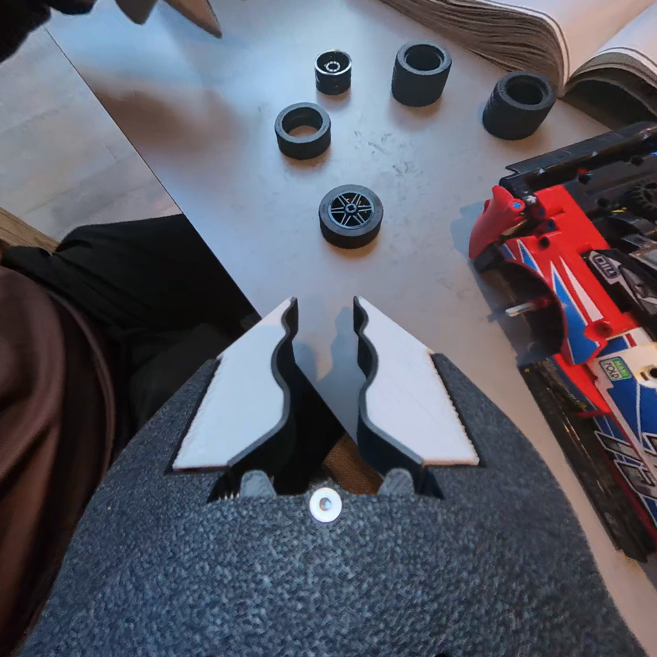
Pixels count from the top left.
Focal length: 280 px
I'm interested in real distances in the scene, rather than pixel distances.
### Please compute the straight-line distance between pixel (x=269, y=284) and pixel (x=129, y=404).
17.0cm

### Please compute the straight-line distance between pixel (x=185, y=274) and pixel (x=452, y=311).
30.5cm

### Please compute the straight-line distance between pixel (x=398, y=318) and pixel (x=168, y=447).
14.1cm

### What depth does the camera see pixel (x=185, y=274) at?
33.6cm

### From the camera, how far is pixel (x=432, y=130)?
22.0cm

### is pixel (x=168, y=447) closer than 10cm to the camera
yes

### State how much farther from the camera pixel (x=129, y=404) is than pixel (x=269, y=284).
5.3cm

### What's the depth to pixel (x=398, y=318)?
17.5cm

